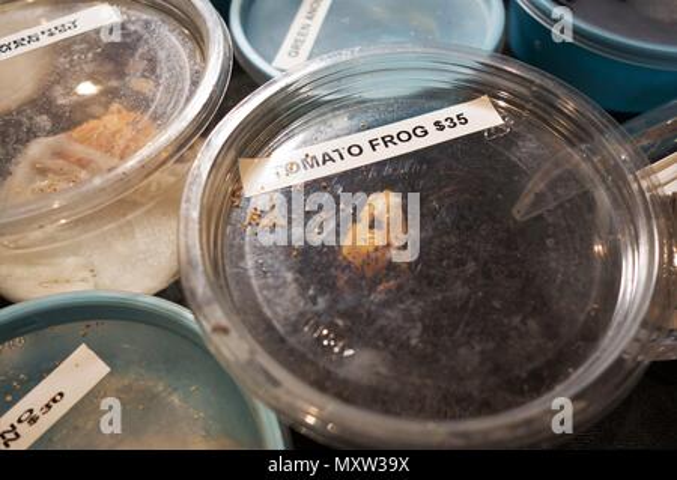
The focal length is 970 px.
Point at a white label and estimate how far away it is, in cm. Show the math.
Pixel: (366, 148)
Endpoints: (242, 181), (495, 112)
Size in pixels = √((495 − 242)² + (181 − 112)²) = 262 px
Real size ≈ 6.7 cm
Distance = focal length × real size ÷ size in pixels = 970 × 6.7 ÷ 262 = 24.8 cm
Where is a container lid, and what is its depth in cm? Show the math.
Pixel: (420, 246)
Endpoints: (185, 236), (659, 255)
Size in pixels = √((659 − 185)² + (255 − 236)²) = 474 px
Real size ≈ 11.3 cm
Distance = focal length × real size ÷ size in pixels = 970 × 11.3 ÷ 474 = 23.1 cm
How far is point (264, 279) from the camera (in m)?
0.229
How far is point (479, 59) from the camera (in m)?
0.253
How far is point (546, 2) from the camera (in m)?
0.258
